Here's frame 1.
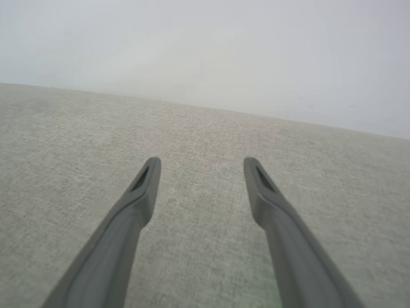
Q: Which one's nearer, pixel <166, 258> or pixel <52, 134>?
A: pixel <166, 258>
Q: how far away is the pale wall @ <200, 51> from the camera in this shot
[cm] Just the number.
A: 42.0
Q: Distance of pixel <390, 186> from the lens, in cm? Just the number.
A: 16.0
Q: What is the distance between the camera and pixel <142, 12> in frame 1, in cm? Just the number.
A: 41.1
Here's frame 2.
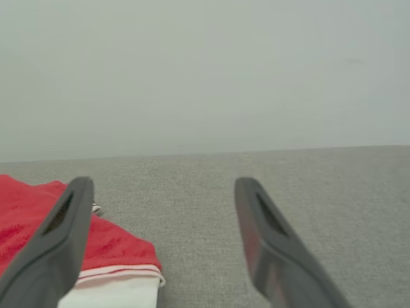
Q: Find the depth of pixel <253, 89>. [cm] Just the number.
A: 59.6
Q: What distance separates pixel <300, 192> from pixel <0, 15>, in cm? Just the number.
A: 51.4
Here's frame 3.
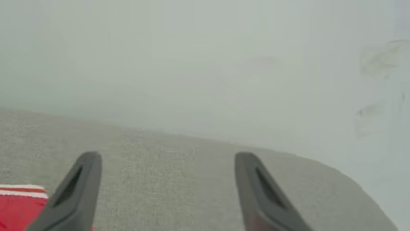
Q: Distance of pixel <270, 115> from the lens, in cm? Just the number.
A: 59.8
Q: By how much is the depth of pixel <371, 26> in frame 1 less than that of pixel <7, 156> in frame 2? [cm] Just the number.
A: 29.8
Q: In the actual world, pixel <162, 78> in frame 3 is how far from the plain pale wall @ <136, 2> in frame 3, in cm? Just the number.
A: 12.0
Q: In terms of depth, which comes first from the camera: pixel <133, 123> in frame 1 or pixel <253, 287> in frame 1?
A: pixel <253, 287> in frame 1
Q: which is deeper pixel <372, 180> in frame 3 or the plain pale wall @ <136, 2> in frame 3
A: pixel <372, 180> in frame 3
